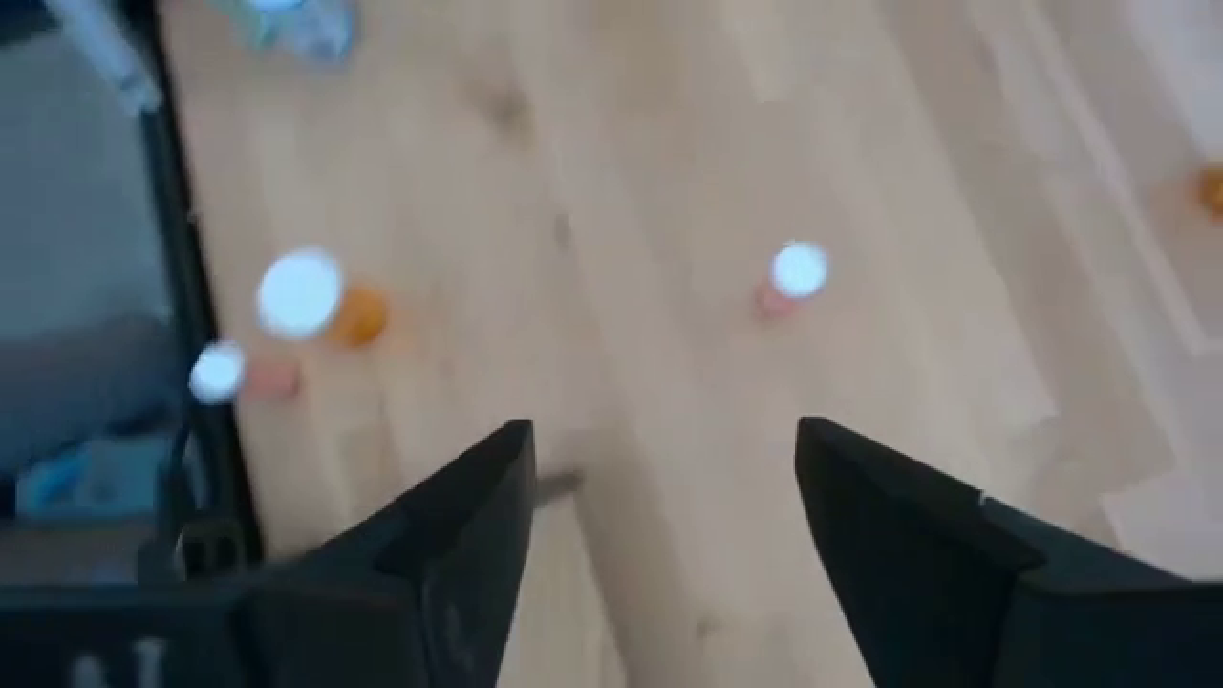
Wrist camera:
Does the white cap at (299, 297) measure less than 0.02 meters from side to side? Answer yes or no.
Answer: no
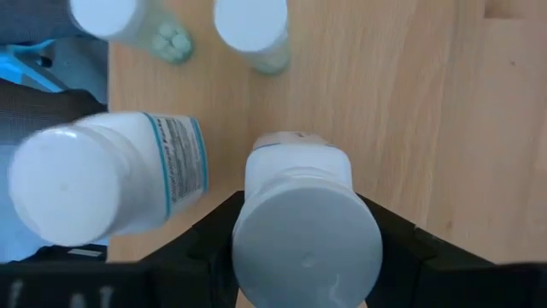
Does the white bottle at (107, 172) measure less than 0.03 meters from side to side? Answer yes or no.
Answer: no
